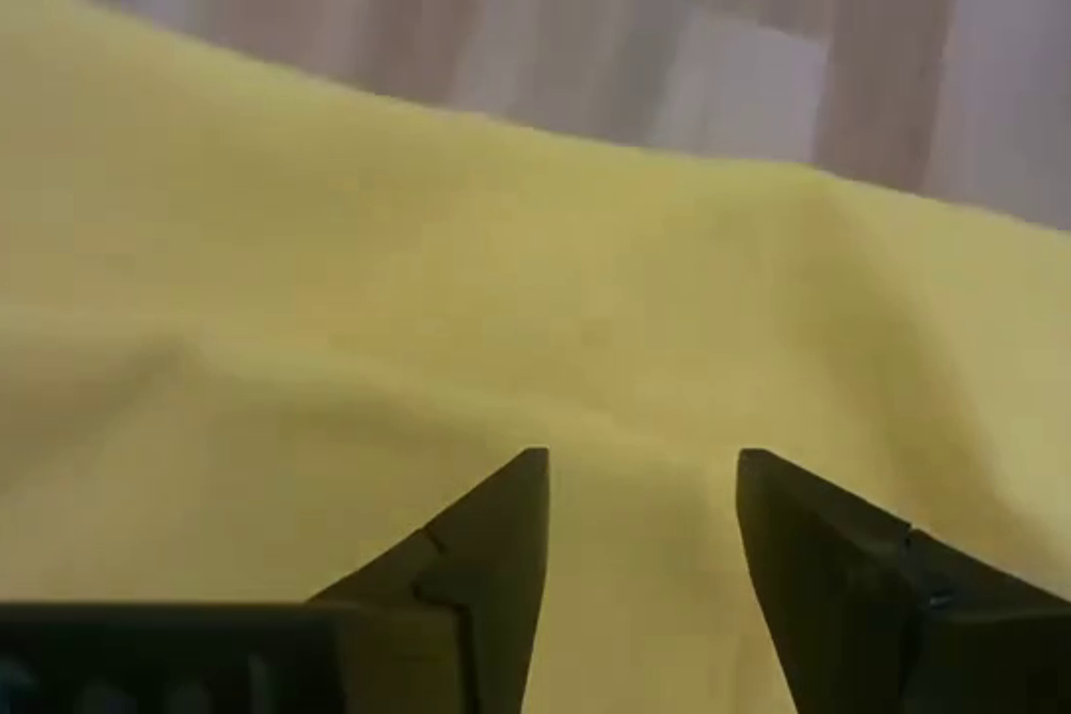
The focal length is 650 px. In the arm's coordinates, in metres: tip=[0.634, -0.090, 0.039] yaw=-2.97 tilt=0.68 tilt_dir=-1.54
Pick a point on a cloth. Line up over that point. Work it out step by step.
Cloth: pixel (314, 290)
Spot straight below the gripper: (612, 492)
Error right in the image ≈ -0.069 m
Error up in the image ≈ 0.045 m
Image right, in the arm's axes = (cos(yaw), sin(yaw)) = (cos(-2.97), sin(-2.97)) = (-0.985, -0.171)
Image up, in the arm's axes = (-sin(yaw), cos(yaw)) = (0.171, -0.985)
Move = error right × image right + error up × image up = -0.069 × (-0.985, -0.171) + 0.045 × (0.171, -0.985) = (0.076, -0.033) m
New position = tip + move = (0.634, -0.090) + (0.076, -0.033) = (0.710, -0.123) m
Length of the move = √(0.076² + (-0.033)²) = 0.083 m
Already lined up (within 0.02 m)? 0.083 ≥ 0.02, so no
